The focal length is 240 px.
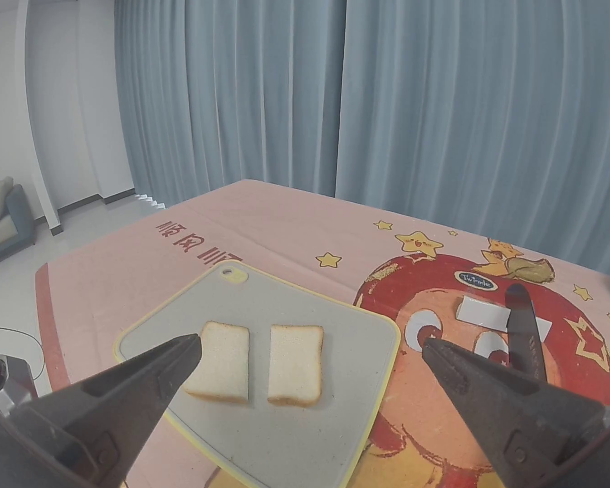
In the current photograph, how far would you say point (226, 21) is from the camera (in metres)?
0.989

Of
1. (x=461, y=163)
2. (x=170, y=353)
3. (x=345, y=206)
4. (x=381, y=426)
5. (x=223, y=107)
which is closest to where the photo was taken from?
(x=170, y=353)

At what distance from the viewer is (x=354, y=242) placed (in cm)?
38.9

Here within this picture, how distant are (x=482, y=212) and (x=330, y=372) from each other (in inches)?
34.75

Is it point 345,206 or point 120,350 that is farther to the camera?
point 345,206

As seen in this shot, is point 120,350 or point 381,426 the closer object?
point 381,426

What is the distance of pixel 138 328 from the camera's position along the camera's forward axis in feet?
0.748

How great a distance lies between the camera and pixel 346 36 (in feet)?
2.286

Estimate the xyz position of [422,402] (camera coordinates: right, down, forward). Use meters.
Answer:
(0.098, 0.136, 0.167)

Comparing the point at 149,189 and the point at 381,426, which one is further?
the point at 149,189

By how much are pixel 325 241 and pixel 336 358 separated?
215 mm

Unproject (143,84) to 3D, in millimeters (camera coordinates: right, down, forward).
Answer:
(-1536, -1456, 1664)

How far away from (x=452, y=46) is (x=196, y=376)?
1.040 meters

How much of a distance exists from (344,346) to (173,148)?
2141 millimetres

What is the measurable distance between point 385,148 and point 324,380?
2.930ft

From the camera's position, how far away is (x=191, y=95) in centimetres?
138.6

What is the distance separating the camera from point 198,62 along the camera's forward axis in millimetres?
1217

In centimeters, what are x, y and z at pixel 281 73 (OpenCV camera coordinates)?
(-12.2, -82.5, 97.9)

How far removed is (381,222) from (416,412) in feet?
1.140

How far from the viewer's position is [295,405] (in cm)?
17.1

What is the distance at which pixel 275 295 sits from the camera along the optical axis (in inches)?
11.06

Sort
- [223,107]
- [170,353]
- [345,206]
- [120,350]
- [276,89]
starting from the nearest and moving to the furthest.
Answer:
[170,353] < [120,350] < [345,206] < [276,89] < [223,107]

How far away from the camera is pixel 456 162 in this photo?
734 millimetres
